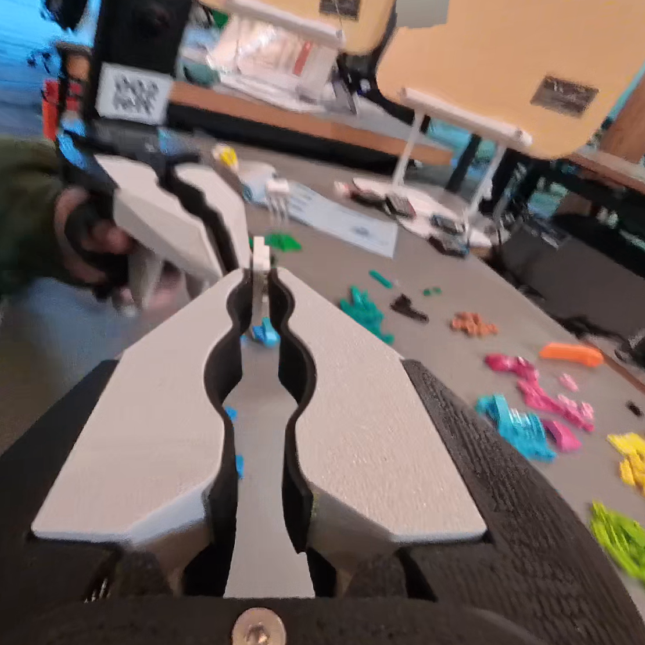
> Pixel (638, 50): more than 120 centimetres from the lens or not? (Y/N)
N.
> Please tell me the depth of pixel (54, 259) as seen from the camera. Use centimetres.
About 27.3 centimetres.
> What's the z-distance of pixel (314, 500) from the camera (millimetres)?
About 71 millimetres.
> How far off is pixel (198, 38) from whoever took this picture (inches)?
About 53.5 inches.
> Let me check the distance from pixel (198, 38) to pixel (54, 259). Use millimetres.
About 1379 millimetres.
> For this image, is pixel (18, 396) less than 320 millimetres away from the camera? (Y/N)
Y.
